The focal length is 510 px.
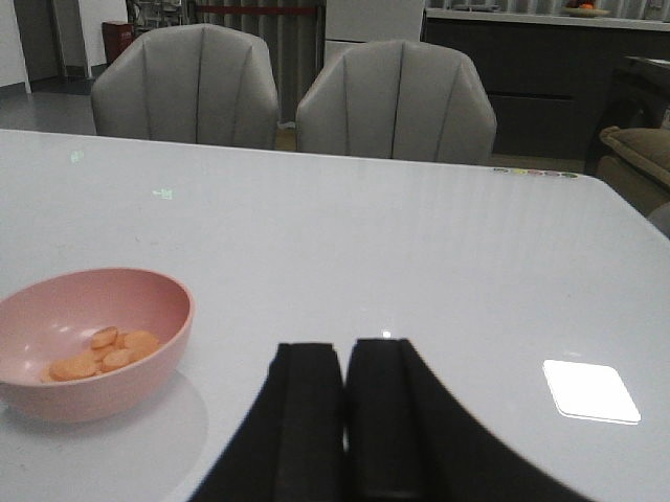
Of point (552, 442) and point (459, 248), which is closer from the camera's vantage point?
point (552, 442)

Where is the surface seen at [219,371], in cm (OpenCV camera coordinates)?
(-8.4, 9.9, 38.4)

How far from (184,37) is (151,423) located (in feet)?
3.93

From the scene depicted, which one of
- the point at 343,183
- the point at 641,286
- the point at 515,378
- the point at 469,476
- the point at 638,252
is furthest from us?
the point at 343,183

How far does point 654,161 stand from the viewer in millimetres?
1259

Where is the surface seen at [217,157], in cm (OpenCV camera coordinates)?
(-19.2, -13.6, 86.4)

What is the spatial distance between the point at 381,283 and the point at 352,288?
31mm

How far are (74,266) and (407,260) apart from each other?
0.34 meters

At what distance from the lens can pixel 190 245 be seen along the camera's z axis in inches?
22.46

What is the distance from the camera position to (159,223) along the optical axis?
2.027 feet

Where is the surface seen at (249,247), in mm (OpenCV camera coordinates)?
(-91, 10, 572)

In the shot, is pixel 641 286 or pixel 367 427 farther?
pixel 641 286

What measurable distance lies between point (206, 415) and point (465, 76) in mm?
1044

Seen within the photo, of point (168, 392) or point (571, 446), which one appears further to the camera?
point (168, 392)

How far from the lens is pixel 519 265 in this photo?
0.56m

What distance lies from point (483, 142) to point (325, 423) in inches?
44.53

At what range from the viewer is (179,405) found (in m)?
0.35

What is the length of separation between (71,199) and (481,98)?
86.2cm

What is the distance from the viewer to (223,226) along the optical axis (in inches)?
24.39

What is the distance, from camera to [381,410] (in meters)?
0.09

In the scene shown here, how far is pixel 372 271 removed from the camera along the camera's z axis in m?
0.54

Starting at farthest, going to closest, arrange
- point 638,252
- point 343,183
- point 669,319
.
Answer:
point 343,183 > point 638,252 > point 669,319

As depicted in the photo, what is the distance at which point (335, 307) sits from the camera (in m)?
0.47
